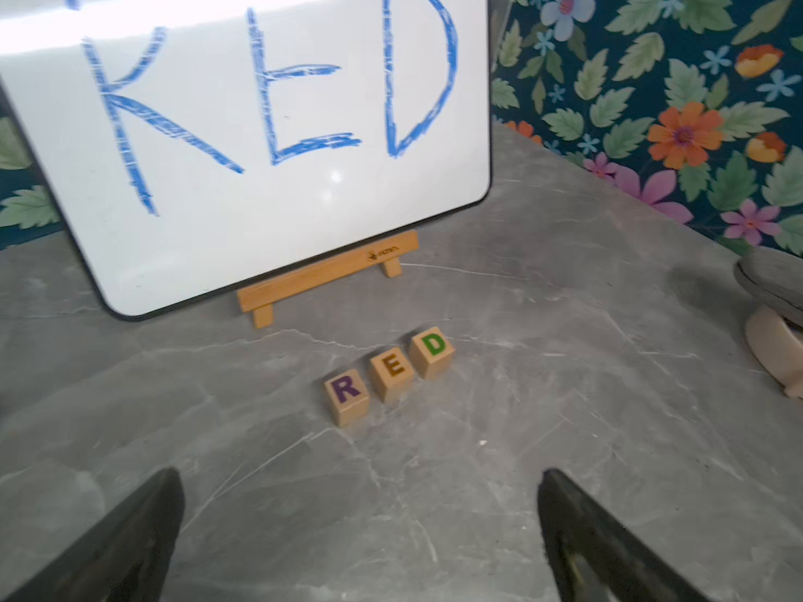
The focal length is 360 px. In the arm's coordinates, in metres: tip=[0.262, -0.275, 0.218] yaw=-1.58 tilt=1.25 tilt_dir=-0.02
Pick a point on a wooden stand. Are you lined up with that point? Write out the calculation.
Wooden stand: at (258, 298)
Where the gripper would land if lowered straight down: (352, 596)
Error right in the picture ~ -0.093 m
Error up in the picture ~ 0.195 m
Picture right, in the arm's axes = (cos(yaw), sin(yaw)) = (cos(-1.58), sin(-1.58)) = (-0.009, -1.000)
Picture up, in the arm's axes = (-sin(yaw), cos(yaw)) = (1.000, -0.009)
Move = error right * picture right + error up * picture up = -0.093 * (-0.009, -1.000) + 0.195 * (1.000, -0.009) = (0.196, 0.091) m
New position = tip + move = (0.262, -0.275) + (0.196, 0.091) = (0.458, -0.184) m
Distance to move = sqrt(0.196**2 + 0.091**2) = 0.216 m
Lined up (within 0.02 m)? 0.216 >= 0.02, so no
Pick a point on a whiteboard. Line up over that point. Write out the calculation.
Whiteboard: at (250, 103)
Where the gripper would land if lowered straight down: (352, 596)
Error right in the picture ~ -0.096 m
Error up in the picture ~ 0.282 m
Picture right, in the arm's axes = (cos(yaw), sin(yaw)) = (cos(-1.58), sin(-1.58)) = (-0.009, -1.000)
Picture up, in the arm's axes = (-sin(yaw), cos(yaw)) = (1.000, -0.009)
Move = error right * picture right + error up * picture up = -0.096 * (-0.009, -1.000) + 0.282 * (1.000, -0.009) = (0.283, 0.093) m
New position = tip + move = (0.262, -0.275) + (0.283, 0.093) = (0.545, -0.182) m
Distance to move = sqrt(0.283**2 + 0.093**2) = 0.298 m
Lined up to begin with (within 0.02 m)? 0.298 >= 0.02, so no
